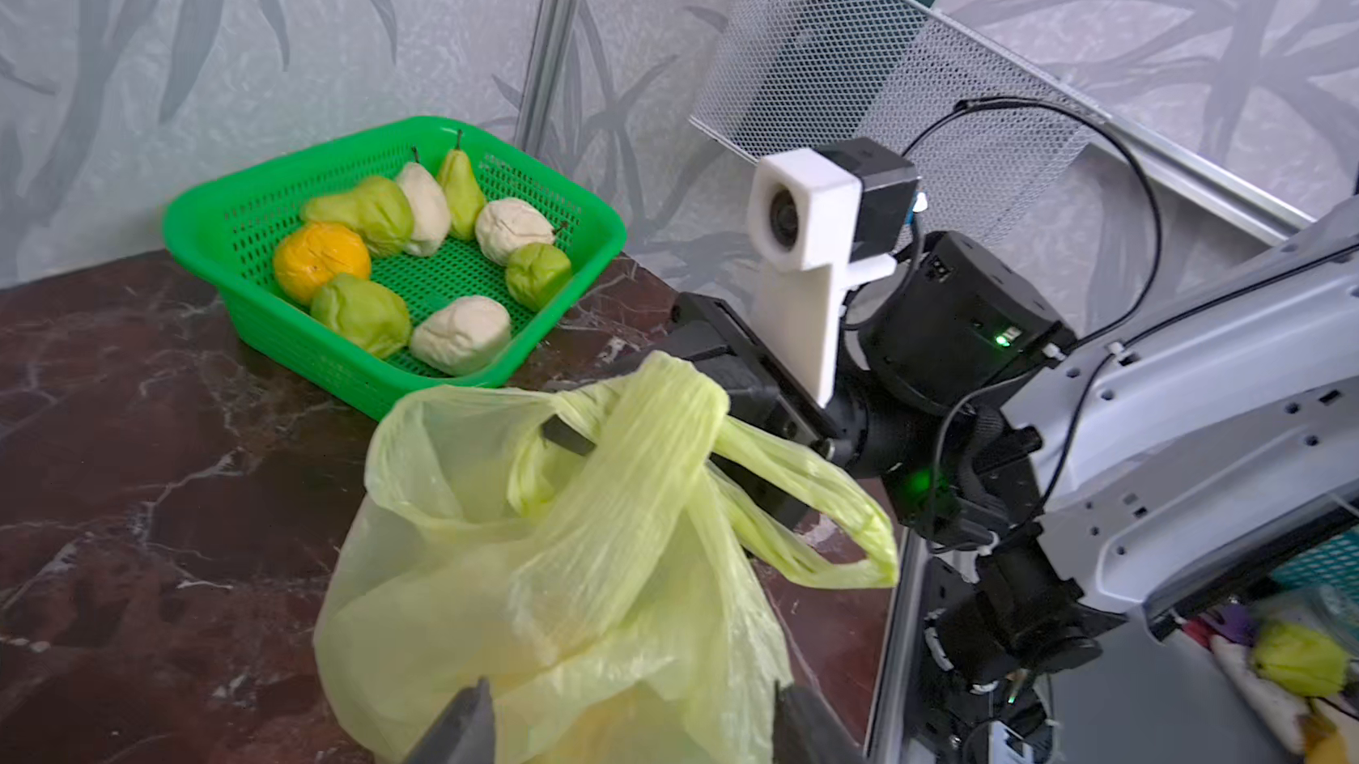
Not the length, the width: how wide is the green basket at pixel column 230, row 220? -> 27.0 centimeters
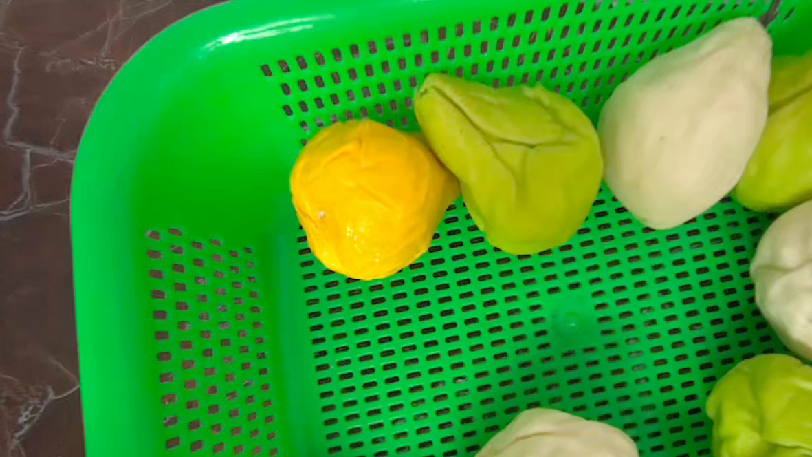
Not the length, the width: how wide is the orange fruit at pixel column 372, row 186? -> 6.6 centimeters
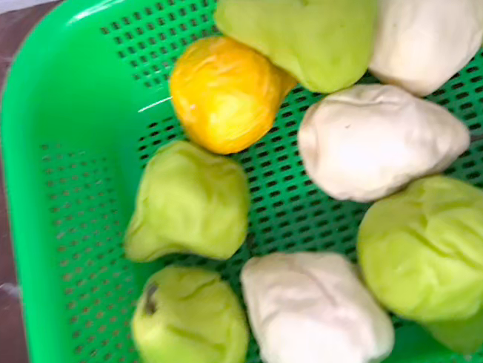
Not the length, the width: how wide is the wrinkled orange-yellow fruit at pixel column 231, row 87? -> 6.7 centimeters
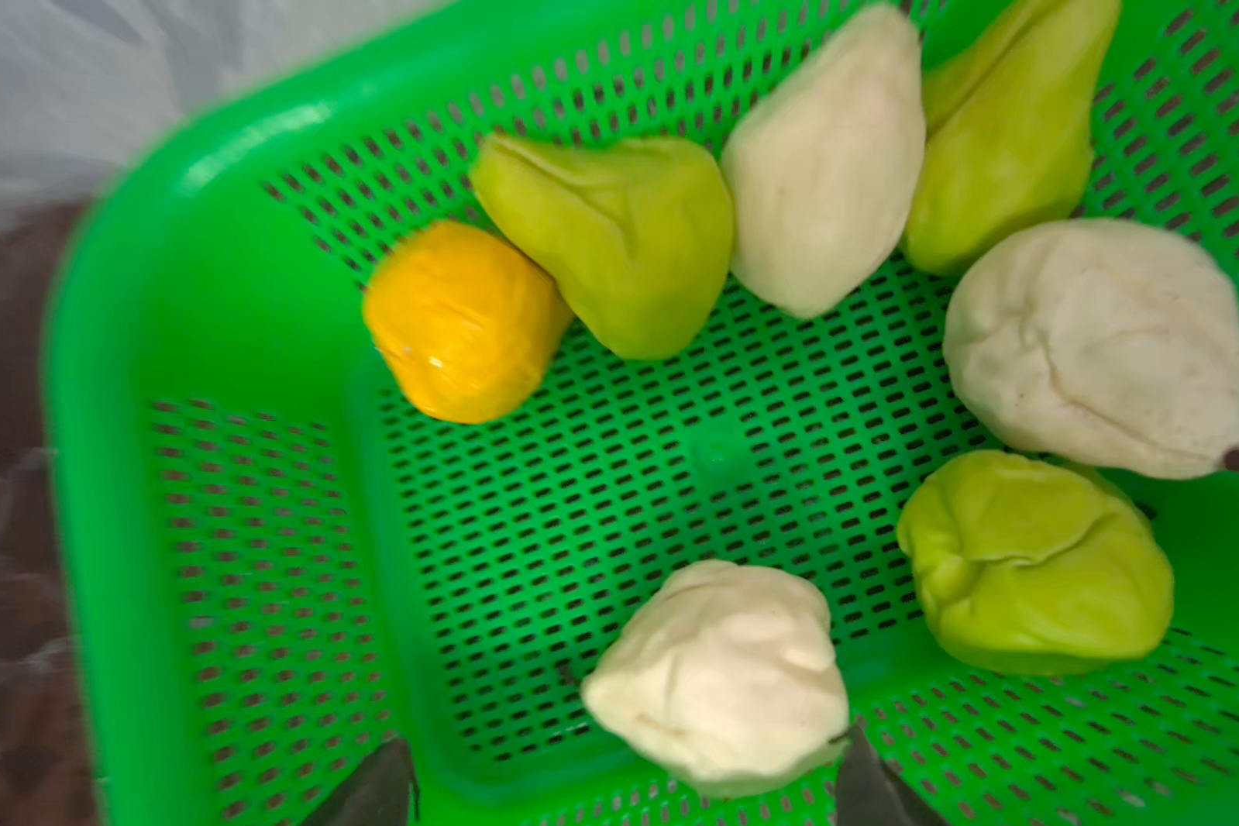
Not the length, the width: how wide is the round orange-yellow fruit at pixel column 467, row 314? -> 6.6 centimeters
